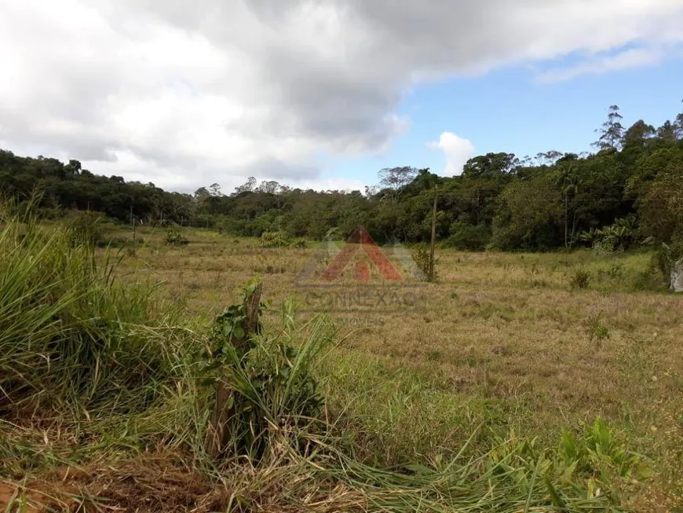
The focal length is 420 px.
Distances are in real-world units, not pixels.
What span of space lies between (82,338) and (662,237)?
772 inches

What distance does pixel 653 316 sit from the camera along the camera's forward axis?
323 inches

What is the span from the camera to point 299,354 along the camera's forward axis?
1.75 meters

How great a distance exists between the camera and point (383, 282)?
1417 cm

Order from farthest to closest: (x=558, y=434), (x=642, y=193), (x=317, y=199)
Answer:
(x=317, y=199) → (x=642, y=193) → (x=558, y=434)

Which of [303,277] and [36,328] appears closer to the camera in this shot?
[36,328]

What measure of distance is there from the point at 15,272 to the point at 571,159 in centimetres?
4880

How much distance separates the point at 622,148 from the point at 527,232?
67.0 feet

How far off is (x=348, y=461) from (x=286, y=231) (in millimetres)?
28907

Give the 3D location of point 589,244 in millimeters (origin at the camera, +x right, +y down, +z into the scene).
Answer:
(18091, -857, 30766)

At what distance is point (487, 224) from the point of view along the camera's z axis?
3694 cm

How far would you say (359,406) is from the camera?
200cm

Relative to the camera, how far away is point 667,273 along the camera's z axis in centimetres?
1329

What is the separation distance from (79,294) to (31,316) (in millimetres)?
270

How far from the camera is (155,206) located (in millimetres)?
3887

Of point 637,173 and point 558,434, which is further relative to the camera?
point 637,173

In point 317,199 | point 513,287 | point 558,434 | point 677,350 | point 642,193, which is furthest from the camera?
point 317,199

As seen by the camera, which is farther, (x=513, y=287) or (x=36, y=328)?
(x=513, y=287)

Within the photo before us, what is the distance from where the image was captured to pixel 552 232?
32.7m

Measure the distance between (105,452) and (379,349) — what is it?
4354mm

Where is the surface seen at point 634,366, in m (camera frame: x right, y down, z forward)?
(1.89, 0.71, 2.72)

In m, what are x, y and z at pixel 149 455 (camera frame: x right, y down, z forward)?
(-0.72, 0.74, 1.58)

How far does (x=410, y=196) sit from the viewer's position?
4391 cm
